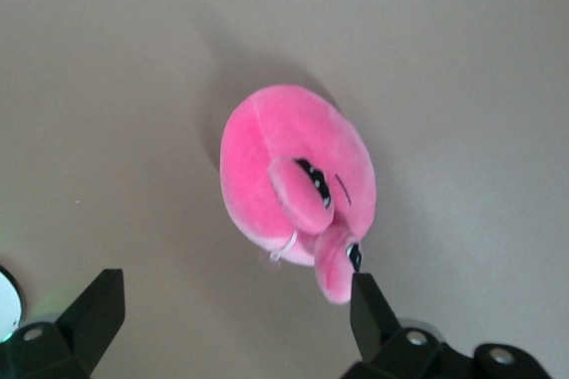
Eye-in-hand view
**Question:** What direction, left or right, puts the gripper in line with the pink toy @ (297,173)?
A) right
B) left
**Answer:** A

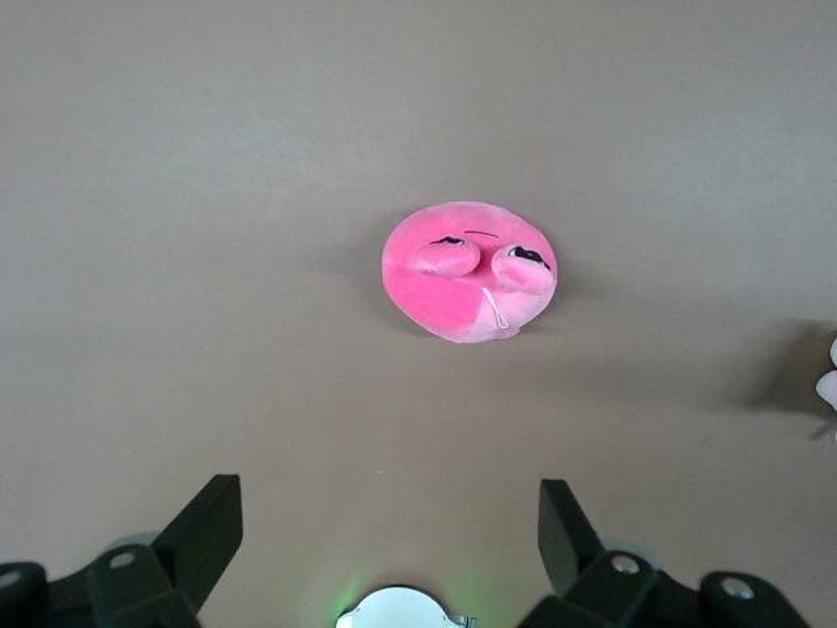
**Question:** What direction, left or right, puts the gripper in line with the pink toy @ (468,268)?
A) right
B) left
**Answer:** A

